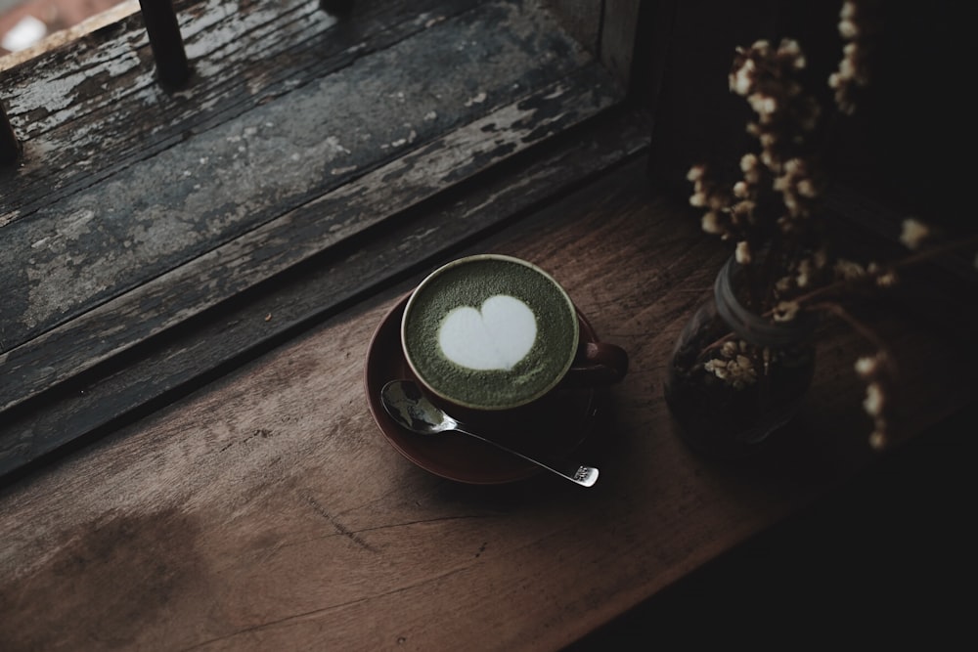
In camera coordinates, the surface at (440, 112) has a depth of eight hundred sixty millimetres.
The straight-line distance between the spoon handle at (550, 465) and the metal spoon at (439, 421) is sixty-seven millimetres.
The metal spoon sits seven hundred thirty-six millimetres from the camera.
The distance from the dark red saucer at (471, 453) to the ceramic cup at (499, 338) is sixty-seven millimetres.
